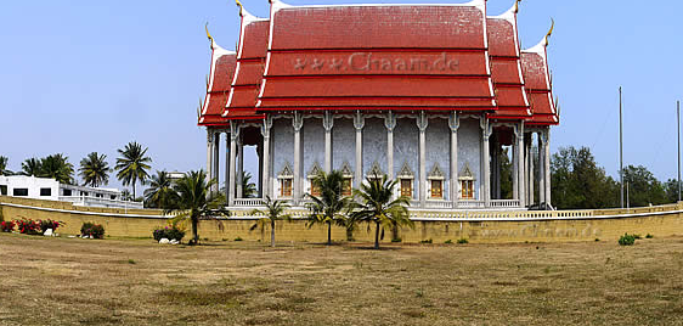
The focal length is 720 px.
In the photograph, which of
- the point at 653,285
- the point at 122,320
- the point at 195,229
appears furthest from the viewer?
the point at 195,229

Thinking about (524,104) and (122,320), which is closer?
(122,320)

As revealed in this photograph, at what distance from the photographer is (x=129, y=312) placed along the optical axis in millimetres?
16798

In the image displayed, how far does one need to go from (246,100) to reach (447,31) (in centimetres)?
1724

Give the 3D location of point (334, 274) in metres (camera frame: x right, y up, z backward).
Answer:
(-0.24, -4.01, -26.11)

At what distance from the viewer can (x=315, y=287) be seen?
22.0m

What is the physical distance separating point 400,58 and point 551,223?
62.4 feet

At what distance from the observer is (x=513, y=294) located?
67.6 ft

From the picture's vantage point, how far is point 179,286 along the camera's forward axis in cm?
2156

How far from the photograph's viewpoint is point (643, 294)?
19468mm

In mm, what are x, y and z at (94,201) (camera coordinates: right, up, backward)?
(-20757, -3212, -60936)

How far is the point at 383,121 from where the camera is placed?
5813 centimetres

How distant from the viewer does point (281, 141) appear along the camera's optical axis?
59.6 meters

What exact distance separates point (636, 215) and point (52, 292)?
1447 inches

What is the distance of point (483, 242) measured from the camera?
151 ft

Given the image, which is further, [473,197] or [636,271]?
[473,197]

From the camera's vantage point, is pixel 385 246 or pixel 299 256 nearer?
pixel 299 256

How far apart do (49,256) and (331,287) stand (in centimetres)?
1349

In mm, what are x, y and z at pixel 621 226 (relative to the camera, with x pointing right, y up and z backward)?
(17387, -3957, -44764)

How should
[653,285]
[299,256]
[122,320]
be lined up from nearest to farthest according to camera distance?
1. [122,320]
2. [653,285]
3. [299,256]

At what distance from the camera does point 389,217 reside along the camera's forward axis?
44.3 m

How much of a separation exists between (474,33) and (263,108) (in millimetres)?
17944

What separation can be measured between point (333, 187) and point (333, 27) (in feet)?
67.1
